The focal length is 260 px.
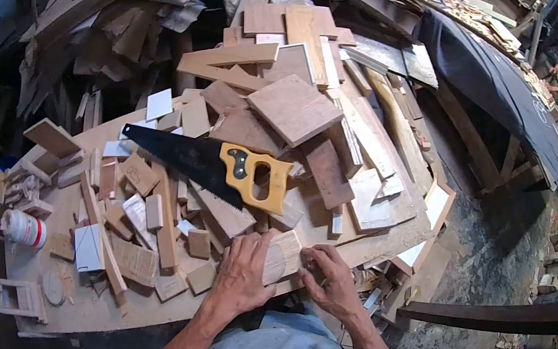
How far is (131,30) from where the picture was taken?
65.9cm

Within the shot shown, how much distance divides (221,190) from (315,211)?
187 mm

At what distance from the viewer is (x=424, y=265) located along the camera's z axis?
1244mm

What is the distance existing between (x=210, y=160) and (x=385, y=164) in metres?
0.369

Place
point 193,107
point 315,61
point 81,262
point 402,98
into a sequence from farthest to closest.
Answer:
point 402,98, point 315,61, point 193,107, point 81,262

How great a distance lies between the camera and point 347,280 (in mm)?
389

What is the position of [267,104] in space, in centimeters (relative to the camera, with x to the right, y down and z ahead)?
(-2.3, -13.7, 48.9)

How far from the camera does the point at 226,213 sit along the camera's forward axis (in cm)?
44.7

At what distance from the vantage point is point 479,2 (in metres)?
1.614

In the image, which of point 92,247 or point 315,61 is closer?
point 92,247

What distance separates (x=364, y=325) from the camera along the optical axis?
35.8 cm

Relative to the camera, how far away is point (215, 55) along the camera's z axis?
0.645 metres

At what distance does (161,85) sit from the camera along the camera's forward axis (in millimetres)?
957

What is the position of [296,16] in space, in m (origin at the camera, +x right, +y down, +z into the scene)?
(0.052, -0.485, 0.678)

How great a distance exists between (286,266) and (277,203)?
11.9 cm

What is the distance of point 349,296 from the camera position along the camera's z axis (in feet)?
1.247

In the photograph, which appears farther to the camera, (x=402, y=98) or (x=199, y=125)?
(x=402, y=98)

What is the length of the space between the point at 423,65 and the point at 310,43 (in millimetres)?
759

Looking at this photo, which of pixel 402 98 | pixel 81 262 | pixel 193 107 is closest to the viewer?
pixel 81 262

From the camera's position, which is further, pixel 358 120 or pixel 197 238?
pixel 358 120

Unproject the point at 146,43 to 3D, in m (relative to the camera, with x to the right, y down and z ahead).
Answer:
(-0.462, -0.457, 0.721)

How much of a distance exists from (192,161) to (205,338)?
0.319 metres

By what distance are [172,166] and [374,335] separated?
0.492 m
